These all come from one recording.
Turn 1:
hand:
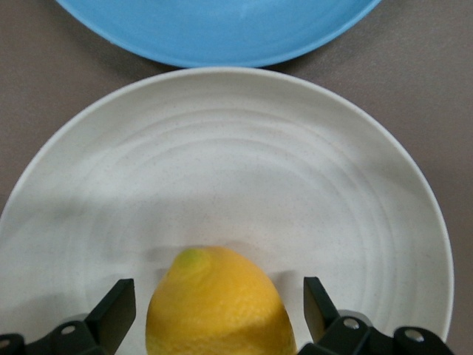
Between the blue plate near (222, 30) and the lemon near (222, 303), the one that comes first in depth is the lemon.
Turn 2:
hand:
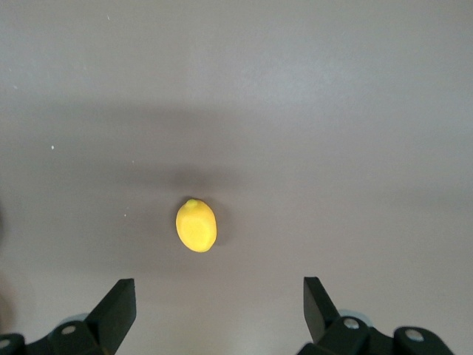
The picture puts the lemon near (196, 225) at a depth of 44.4 centimeters.
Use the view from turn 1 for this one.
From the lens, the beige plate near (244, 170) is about 15.2 centimeters away.
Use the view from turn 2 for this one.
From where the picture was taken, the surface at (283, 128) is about 45.3 centimeters away.
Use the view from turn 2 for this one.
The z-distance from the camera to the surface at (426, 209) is 48.9 centimeters.
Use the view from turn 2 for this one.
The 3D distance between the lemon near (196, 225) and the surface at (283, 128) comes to 20.3 centimeters.
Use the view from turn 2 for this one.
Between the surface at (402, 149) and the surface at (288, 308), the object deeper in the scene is the surface at (288, 308).
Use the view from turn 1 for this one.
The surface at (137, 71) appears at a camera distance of 15.6 centimeters.
